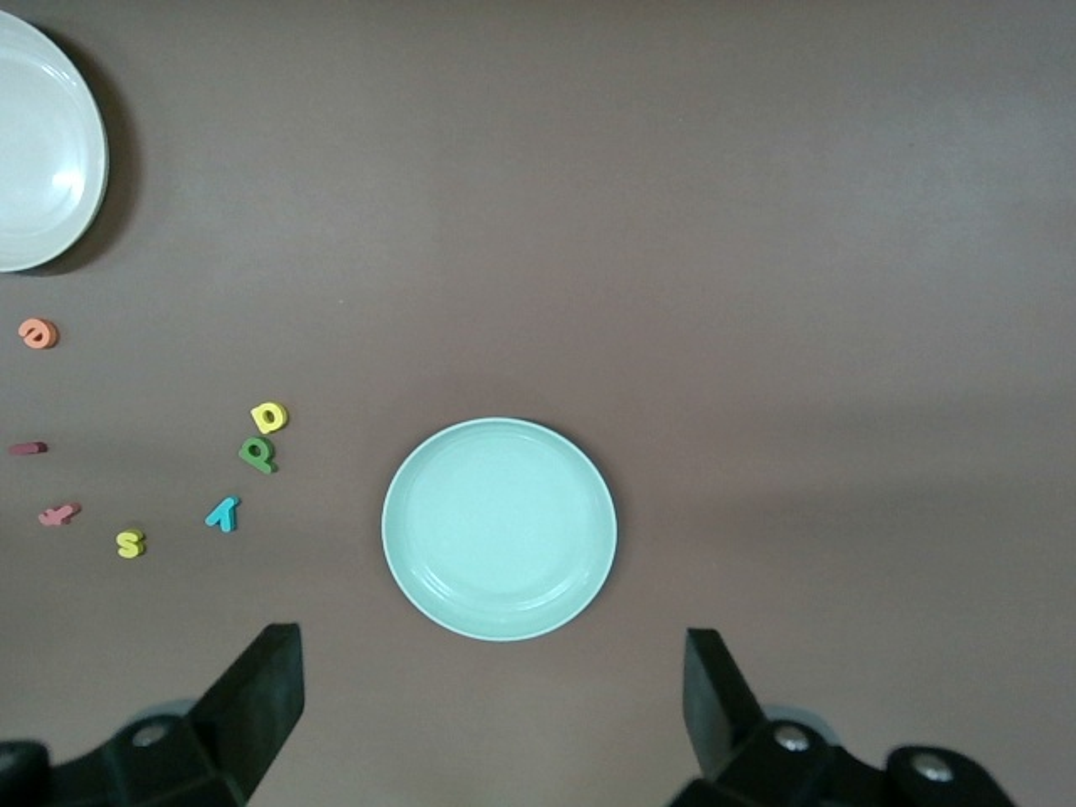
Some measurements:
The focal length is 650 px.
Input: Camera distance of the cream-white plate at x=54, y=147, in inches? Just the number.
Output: 20.7
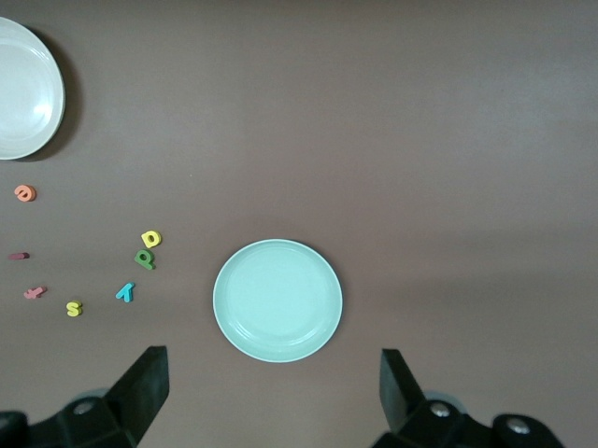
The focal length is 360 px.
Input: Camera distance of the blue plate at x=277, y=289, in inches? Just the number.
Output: 22.4
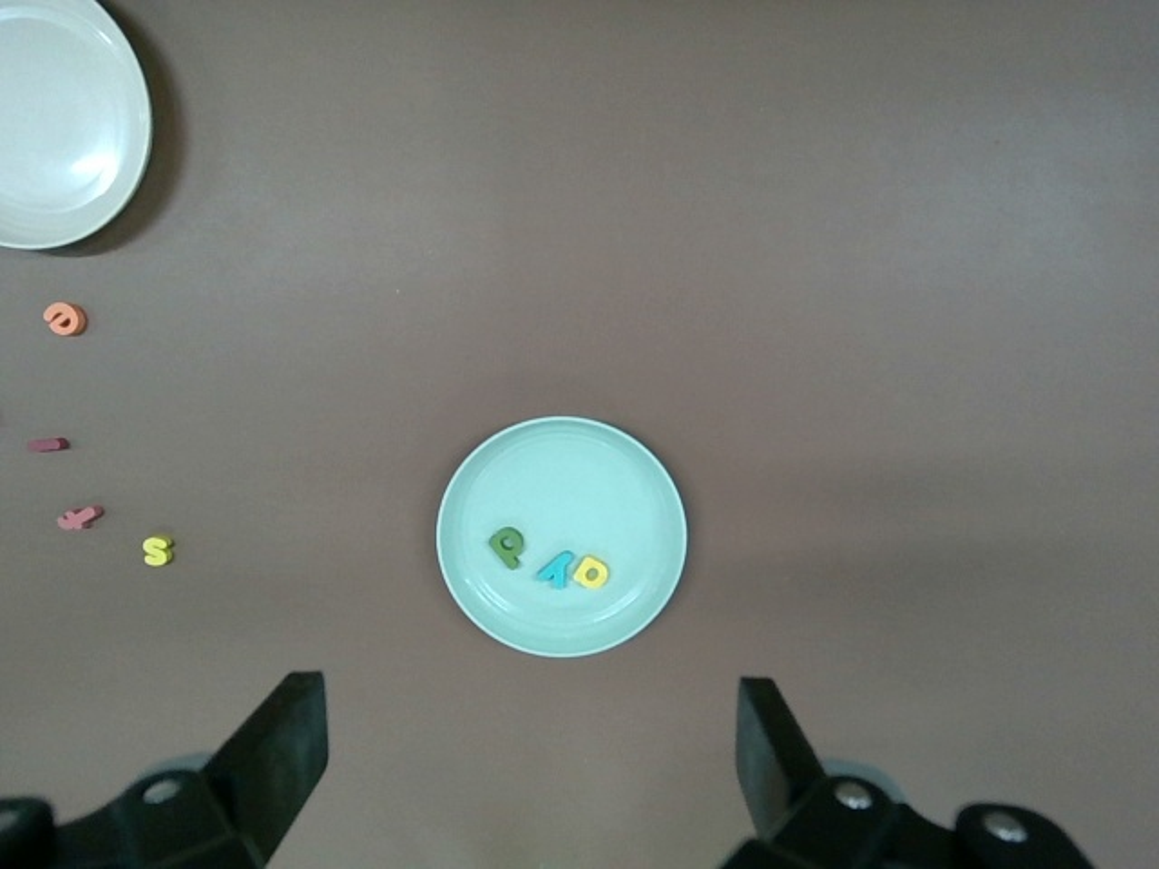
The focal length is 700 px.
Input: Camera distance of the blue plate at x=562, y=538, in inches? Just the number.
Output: 22.7
